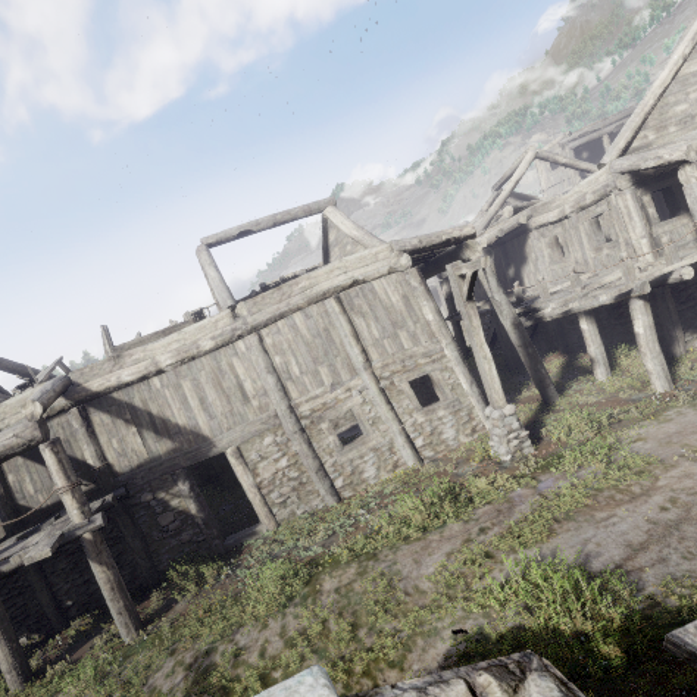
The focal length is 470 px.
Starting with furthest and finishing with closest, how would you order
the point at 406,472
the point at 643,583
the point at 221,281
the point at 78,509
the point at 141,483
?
the point at 221,281
the point at 406,472
the point at 141,483
the point at 78,509
the point at 643,583

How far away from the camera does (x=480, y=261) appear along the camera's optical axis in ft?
32.4

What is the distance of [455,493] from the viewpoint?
33.9ft

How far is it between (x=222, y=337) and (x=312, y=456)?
154 inches

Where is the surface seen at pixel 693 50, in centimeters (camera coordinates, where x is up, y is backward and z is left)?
(868, -1576, -1010)

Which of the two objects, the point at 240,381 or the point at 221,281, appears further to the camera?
the point at 221,281

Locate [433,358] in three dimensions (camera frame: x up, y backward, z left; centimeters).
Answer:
(-32, -1329, -229)

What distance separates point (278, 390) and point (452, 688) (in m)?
10.6

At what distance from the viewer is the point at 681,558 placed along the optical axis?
21.0 ft

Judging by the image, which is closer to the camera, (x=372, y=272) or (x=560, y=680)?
(x=560, y=680)

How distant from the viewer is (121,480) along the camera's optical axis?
440 inches

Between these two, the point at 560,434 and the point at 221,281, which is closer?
the point at 560,434

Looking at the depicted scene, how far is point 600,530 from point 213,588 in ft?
25.6

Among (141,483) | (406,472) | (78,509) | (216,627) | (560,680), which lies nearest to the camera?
(560,680)

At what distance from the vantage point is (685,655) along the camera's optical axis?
3258 mm

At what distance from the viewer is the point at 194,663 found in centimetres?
734

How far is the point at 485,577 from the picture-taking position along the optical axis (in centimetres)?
722

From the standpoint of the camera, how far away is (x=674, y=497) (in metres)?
7.74

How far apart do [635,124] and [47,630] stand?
21378mm

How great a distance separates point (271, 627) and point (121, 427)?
6.43 metres

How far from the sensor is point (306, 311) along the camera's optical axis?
41.5 feet

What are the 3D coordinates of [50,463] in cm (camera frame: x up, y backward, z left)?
(-235, -892, 606)

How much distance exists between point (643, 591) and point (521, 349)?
8.49 metres
